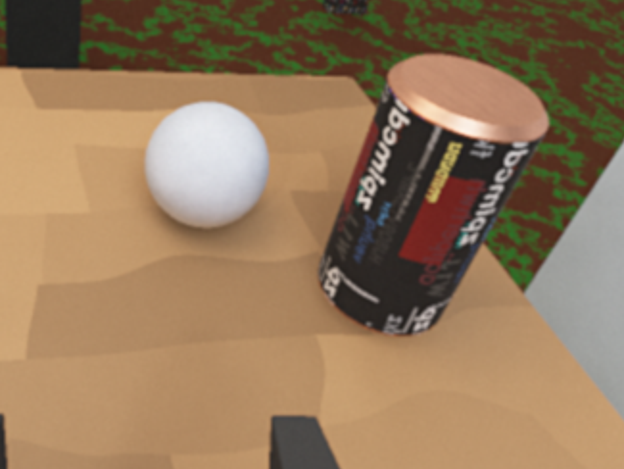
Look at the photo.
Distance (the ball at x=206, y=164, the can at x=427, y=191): 0.10 meters
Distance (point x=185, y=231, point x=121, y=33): 2.05 meters
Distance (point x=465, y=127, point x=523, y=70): 2.65 meters
